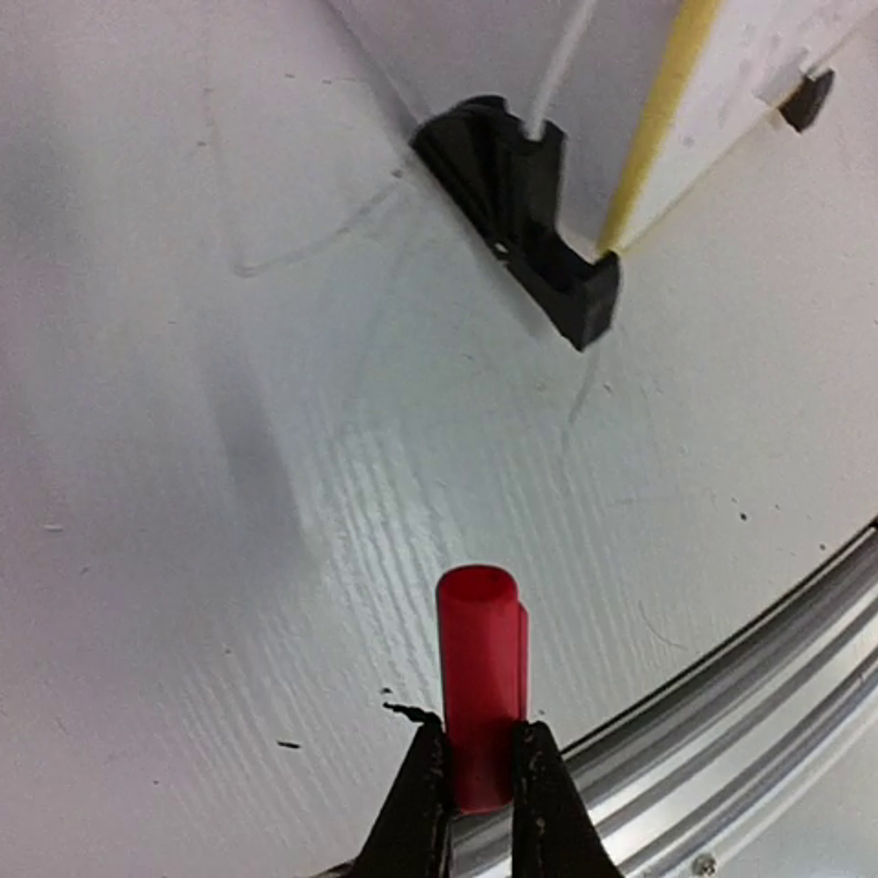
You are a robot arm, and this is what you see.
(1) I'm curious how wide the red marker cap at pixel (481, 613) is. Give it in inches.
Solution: 0.5 in.
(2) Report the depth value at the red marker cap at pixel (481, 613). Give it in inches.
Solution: 3.2 in.
